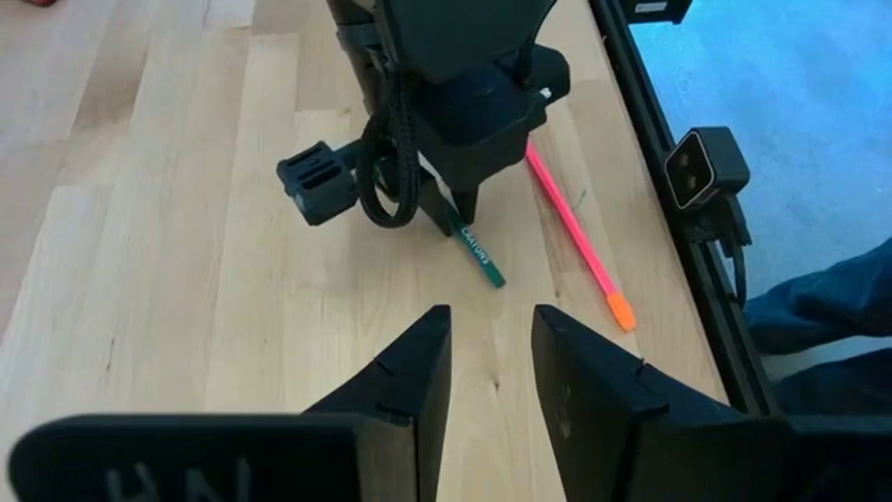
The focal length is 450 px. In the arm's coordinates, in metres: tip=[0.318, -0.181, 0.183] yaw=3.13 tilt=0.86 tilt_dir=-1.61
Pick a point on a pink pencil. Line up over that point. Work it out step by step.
Pink pencil: at (620, 308)
Going straight down, the gripper lands at: (460, 438)
Offset right in the picture ≈ 0.111 m
Offset up in the picture ≈ 0.081 m
Picture right, in the arm's axes = (cos(yaw), sin(yaw)) = (cos(3.13), sin(3.13)) = (-1.000, 0.012)
Picture up, in the arm's axes = (-sin(yaw), cos(yaw)) = (-0.012, -1.000)
Move = offset right × picture right + offset up × picture up = 0.111 × (-1.000, 0.012) + 0.081 × (-0.012, -1.000) = (-0.112, -0.080) m
New position = tip + move = (0.318, -0.181) + (-0.112, -0.080) = (0.206, -0.261) m
Length of the move = √((-0.112)² + (-0.080)²) = 0.138 m
Lined up before moving (within 0.02 m)? 0.138 ≥ 0.02, so no
